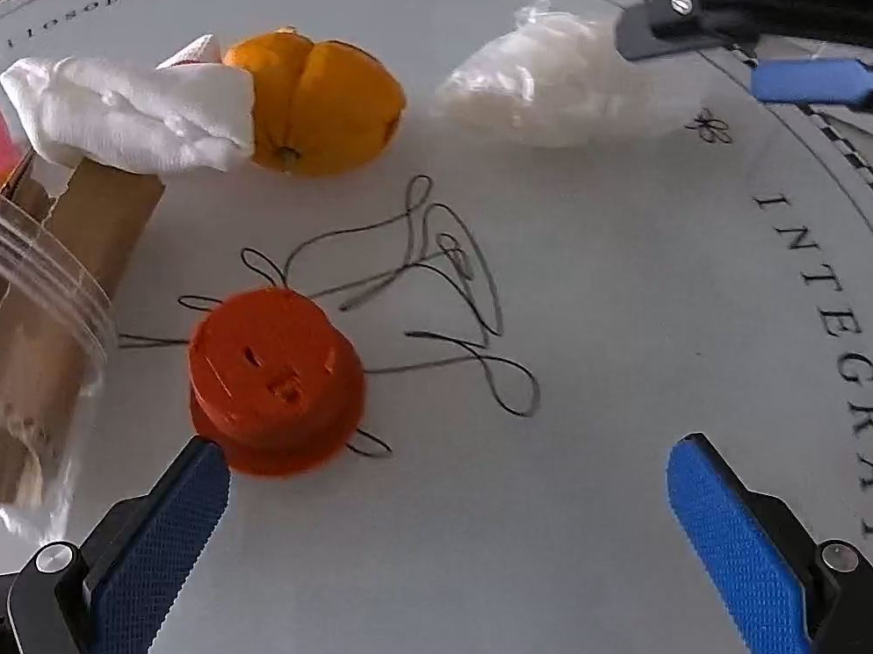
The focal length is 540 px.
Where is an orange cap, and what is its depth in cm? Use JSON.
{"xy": [273, 382], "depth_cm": 11.1}
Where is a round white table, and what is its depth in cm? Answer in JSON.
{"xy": [537, 623], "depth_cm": 11.8}
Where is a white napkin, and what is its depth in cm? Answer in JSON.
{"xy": [133, 114], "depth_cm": 11.2}
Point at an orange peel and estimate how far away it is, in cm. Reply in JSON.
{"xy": [317, 105], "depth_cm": 15.3}
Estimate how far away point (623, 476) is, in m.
0.14
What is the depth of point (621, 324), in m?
0.17
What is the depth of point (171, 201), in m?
0.18
